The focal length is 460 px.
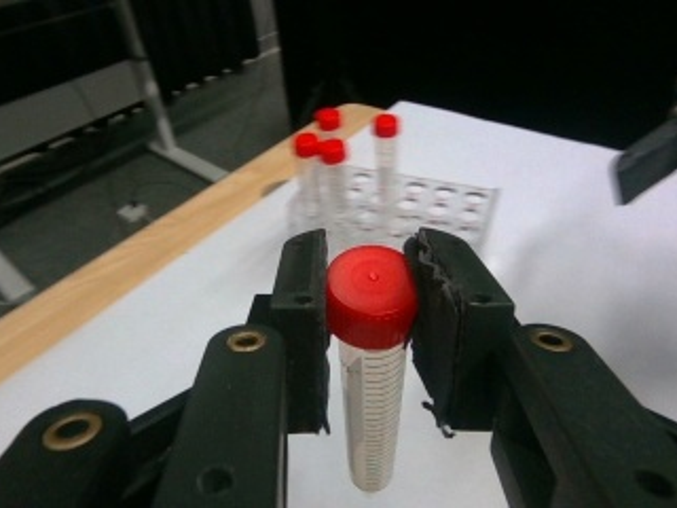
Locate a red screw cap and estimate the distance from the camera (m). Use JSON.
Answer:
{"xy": [371, 295], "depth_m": 0.085}

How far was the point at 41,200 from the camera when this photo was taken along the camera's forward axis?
5.598 ft

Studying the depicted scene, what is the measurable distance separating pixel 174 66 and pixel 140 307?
2.166 meters

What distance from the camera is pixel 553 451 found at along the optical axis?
5.5 cm

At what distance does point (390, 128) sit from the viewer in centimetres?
34.8

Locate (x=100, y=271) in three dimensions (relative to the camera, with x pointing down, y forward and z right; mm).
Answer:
(18, 462, -243)

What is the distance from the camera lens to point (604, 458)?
0.049 m

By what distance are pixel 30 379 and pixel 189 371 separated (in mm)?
124

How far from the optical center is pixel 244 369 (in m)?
0.063

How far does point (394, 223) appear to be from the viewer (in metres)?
0.352

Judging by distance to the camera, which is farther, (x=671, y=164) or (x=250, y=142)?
(x=250, y=142)

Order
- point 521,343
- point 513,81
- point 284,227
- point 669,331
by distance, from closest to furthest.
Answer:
point 521,343
point 669,331
point 284,227
point 513,81

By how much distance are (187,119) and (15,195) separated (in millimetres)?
793

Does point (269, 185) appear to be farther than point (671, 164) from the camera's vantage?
Yes

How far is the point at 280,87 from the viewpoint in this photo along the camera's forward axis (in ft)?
7.606

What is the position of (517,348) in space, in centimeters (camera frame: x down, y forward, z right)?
(1.4, 6.8, 2.6)

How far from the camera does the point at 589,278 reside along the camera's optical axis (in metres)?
0.388
